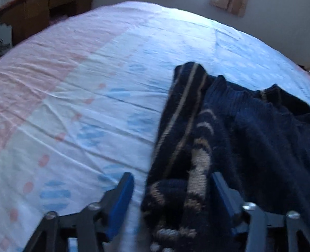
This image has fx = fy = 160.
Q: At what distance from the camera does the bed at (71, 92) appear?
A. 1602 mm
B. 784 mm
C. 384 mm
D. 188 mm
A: D
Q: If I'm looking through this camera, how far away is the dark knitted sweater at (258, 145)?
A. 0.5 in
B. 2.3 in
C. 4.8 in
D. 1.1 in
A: C
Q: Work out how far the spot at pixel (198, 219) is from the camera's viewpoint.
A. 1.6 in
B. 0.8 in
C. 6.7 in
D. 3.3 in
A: D
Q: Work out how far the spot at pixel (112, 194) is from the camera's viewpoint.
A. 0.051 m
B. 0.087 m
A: B
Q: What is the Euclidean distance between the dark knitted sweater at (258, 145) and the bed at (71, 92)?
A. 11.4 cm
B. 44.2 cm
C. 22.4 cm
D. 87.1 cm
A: C
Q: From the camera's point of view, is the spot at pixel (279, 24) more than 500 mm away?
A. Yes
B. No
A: A
